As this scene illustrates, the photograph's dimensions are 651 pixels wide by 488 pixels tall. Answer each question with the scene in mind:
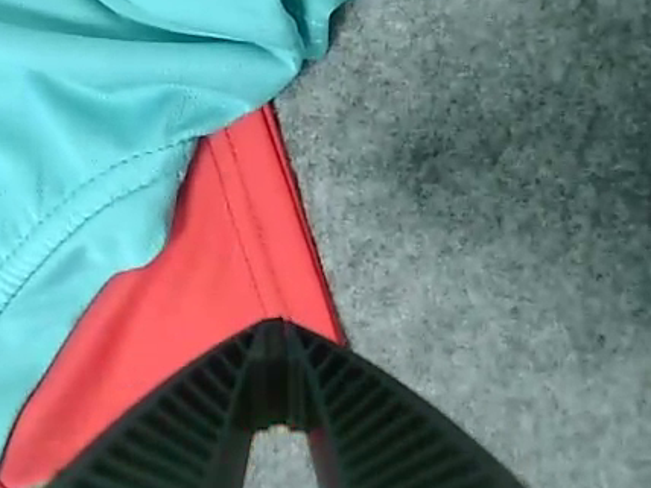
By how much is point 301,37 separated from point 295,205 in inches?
1.72

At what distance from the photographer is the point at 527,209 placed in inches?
6.95

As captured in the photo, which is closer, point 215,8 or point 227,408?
point 227,408

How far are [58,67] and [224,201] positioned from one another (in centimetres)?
5.2

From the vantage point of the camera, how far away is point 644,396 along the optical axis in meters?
0.179

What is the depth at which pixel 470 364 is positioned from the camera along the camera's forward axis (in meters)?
0.184

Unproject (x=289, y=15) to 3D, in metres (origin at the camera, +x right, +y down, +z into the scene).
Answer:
(-0.008, -0.051, 0.151)

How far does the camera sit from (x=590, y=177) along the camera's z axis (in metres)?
0.174

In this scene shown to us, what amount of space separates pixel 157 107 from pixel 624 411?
143mm

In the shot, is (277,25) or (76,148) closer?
(277,25)

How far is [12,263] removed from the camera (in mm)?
183

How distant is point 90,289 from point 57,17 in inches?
2.81

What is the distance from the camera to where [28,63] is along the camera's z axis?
16.7cm

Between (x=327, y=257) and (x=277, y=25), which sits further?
(x=327, y=257)

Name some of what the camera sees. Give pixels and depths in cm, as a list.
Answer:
- red shirt [171,313]: 18.9 cm

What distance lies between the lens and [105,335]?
19.1 cm

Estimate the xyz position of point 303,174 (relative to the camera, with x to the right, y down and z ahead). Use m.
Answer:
(-0.006, -0.019, 0.183)

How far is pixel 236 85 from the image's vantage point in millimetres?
167
